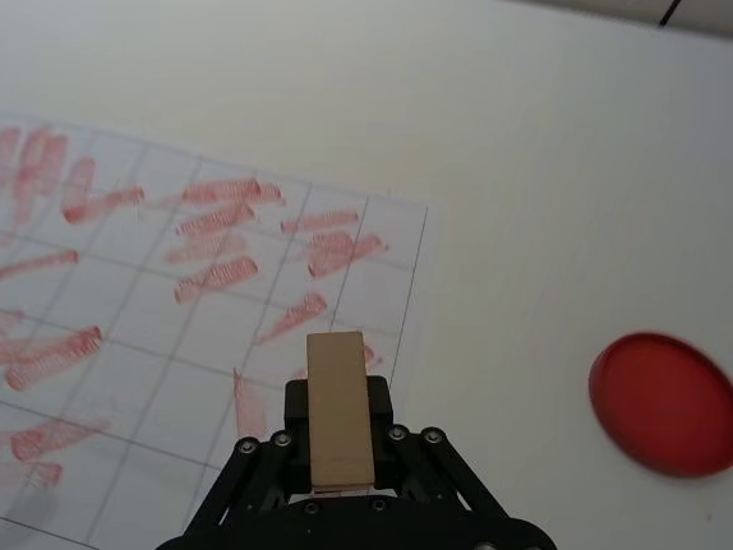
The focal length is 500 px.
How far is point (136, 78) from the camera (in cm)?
34.7
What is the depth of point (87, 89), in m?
0.340
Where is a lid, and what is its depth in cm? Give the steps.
Position in the image: (660, 394)
Edge pixels: (661, 334), (661, 471)
Size in pixels = 471 - 334 = 137 px
True size ~ 6.8 cm
Depth = focal length * true size / size in pixels = 500 * 6.8 / 137 = 24.8 cm
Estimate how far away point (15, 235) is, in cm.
28.3
